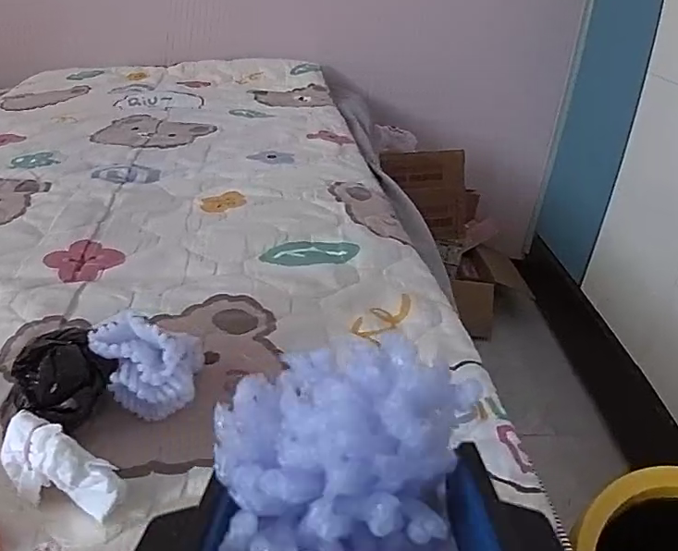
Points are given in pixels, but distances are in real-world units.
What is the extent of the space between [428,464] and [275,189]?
0.687m

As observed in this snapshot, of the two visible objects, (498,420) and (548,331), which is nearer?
(498,420)

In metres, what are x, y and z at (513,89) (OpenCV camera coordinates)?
(0.533, -0.582, 1.633)

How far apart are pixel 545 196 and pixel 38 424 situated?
175.2 cm

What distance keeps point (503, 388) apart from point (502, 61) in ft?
3.167

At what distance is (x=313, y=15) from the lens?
1513 mm

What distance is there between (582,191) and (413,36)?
66.5 cm

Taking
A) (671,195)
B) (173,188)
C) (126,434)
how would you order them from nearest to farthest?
(126,434) → (173,188) → (671,195)

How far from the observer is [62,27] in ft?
4.806

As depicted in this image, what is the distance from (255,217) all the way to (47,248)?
247 mm

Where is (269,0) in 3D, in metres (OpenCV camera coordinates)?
(-0.198, -0.791, 1.486)

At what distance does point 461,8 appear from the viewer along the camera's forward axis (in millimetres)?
1512

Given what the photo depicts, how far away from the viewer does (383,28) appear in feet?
5.054

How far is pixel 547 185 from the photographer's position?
1771mm

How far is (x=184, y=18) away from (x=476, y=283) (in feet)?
3.733

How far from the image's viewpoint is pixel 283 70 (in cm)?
149.2

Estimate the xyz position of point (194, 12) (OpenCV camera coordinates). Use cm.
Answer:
(-41.5, -76.9, 148.9)

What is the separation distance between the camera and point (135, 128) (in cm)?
101.8

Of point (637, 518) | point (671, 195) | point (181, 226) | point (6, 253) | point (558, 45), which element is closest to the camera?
point (637, 518)

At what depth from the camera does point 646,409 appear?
1126 mm

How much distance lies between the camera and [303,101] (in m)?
1.295

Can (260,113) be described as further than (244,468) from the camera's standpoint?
Yes

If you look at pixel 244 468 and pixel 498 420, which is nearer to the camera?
pixel 244 468
